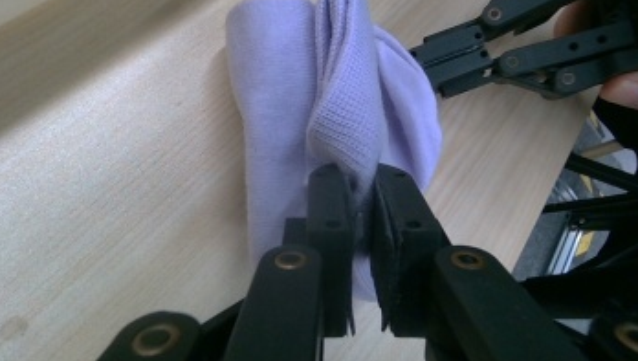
Which of the sock at column 332, row 99 and pixel column 292, row 255 is the camera farther from?
The sock at column 332, row 99.
Between pixel column 556, row 283 and pixel column 96, row 297, what's closest to the camera?
Pixel column 96, row 297.
what's the real distance the sock at column 332, row 99 to pixel column 556, row 283
[mm]
~506 mm.
What's the spatial distance between pixel column 292, row 255 and pixel column 96, row 297? [mm]
~86 mm.
